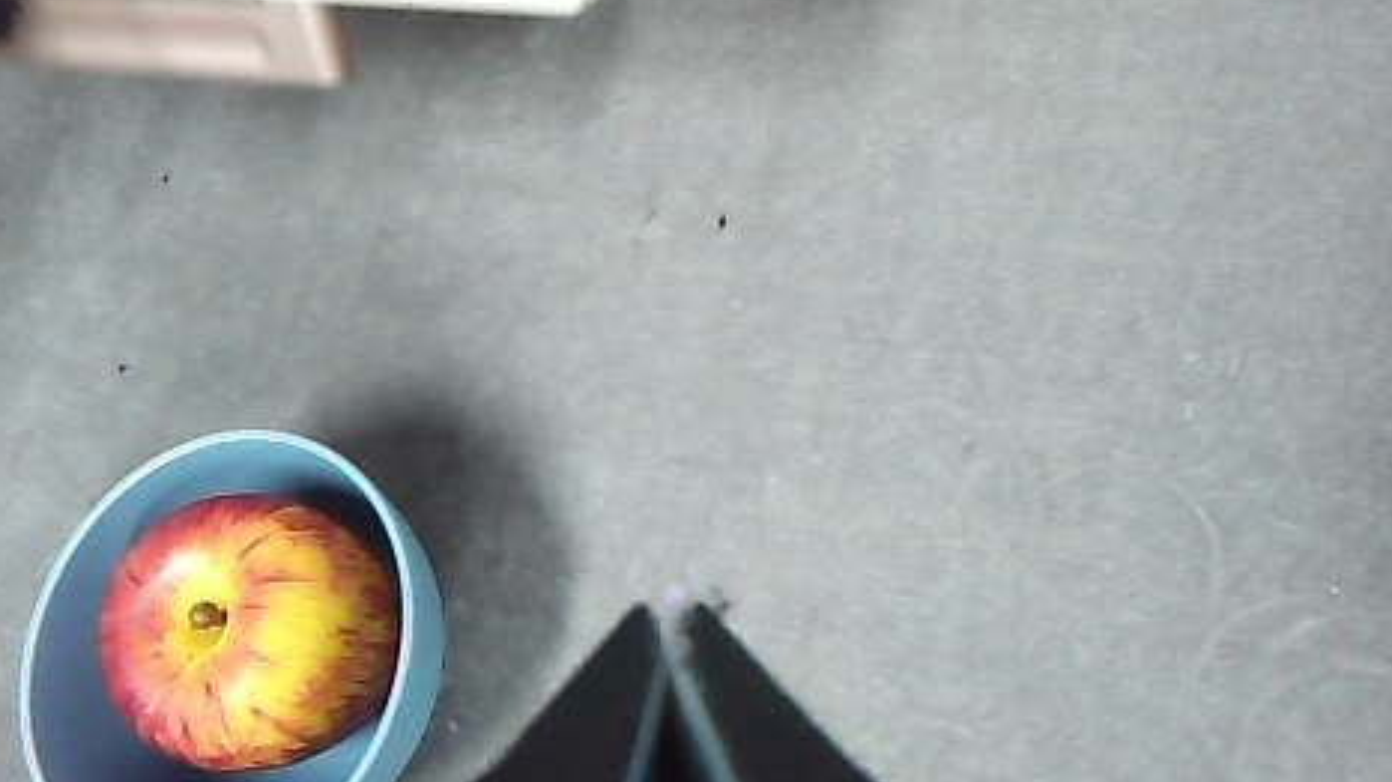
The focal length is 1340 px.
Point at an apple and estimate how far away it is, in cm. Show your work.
Position in the image: (249, 619)
Endpoints: (100, 632), (398, 632)
Apparent size = 398 - 100 = 298 px
True size ~ 7.9 cm
Depth = focal length * true size / apparent size = 1340 * 7.9 / 298 = 35.5 cm
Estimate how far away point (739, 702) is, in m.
0.107
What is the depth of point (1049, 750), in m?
0.338
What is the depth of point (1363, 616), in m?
0.324
